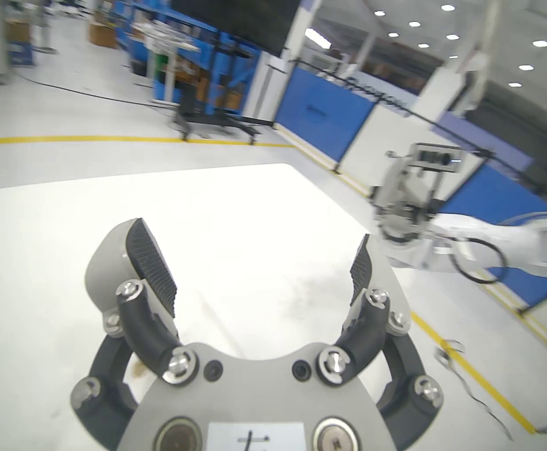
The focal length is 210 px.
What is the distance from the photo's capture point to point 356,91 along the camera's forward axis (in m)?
2.811

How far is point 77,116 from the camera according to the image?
176.9 centimetres

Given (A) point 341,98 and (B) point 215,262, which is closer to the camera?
(B) point 215,262

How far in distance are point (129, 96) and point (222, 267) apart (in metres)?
3.223

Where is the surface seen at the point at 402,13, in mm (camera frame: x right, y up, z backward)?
(2811, 4607, -4239)

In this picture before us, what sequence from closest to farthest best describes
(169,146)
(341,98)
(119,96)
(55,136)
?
(55,136) → (169,146) → (119,96) → (341,98)

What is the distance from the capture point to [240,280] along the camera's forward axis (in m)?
0.362

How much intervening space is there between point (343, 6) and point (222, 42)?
385.8 centimetres

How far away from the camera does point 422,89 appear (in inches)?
186.38

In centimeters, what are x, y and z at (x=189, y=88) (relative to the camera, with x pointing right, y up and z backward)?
(-98.5, 160.7, -236.8)

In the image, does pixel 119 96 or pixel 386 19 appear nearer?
pixel 119 96

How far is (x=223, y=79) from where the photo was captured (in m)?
2.565

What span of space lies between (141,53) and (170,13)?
82.4cm

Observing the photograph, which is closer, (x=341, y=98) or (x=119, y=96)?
(x=119, y=96)

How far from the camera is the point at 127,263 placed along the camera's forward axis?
81mm

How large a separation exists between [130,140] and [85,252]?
81.28 inches

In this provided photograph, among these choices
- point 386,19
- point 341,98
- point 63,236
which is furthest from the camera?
point 386,19

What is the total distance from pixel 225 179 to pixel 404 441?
58.1 cm

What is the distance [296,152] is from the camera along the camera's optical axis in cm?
335.5

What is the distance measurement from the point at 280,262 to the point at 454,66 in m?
6.601

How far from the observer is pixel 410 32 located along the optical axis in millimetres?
4428

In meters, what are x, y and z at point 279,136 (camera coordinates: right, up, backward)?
(0.106, 1.539, -3.636)

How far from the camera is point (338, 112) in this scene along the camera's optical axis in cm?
295.4
